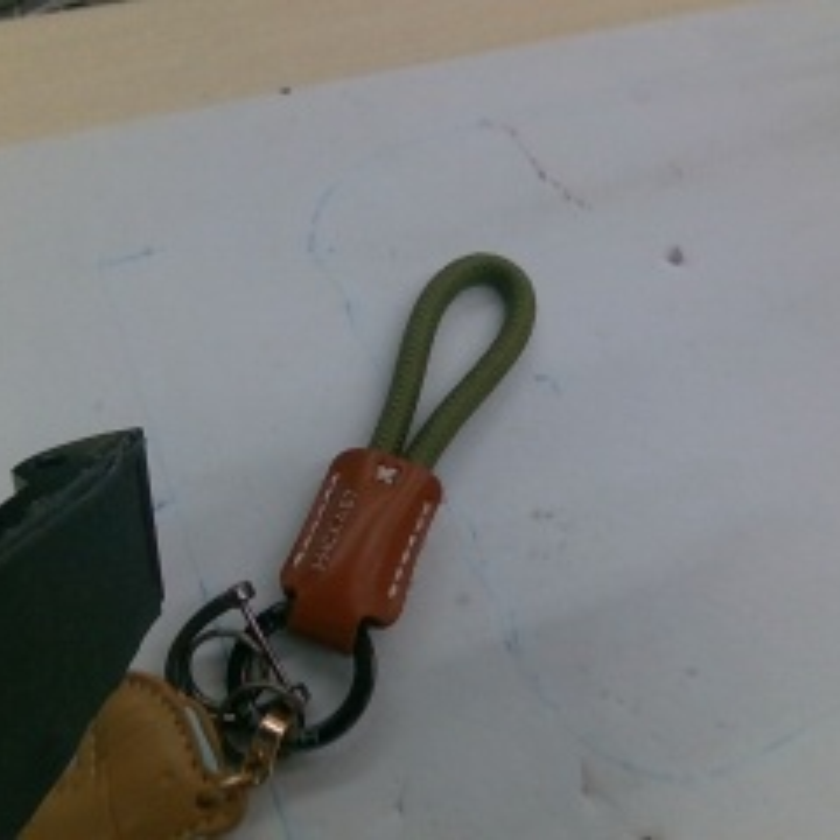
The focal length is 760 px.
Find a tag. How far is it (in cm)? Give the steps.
Position in the image: (351, 565)
Edges: (319, 638), (400, 460)
Span in pixels = √((400 − 319)² + (638 − 460)²) = 196 px
Actual span ≈ 3.8 cm
Distance = focal length × actual span / span in pixels = 760 × 3.8 / 196 = 14.7 cm
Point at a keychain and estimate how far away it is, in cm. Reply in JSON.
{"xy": [180, 747], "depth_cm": 13.0}
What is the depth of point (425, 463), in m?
0.162
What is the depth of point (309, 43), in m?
0.246
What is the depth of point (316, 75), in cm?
23.8
